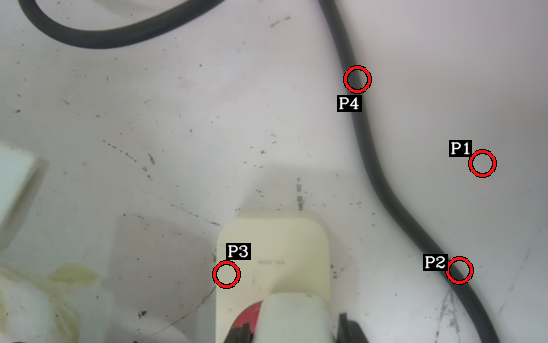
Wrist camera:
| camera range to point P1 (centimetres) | 14.1 |
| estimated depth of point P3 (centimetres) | 12.6 |
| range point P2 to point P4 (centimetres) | 9.4 |
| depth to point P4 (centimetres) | 14.7 |
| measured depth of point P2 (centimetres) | 14.0 |
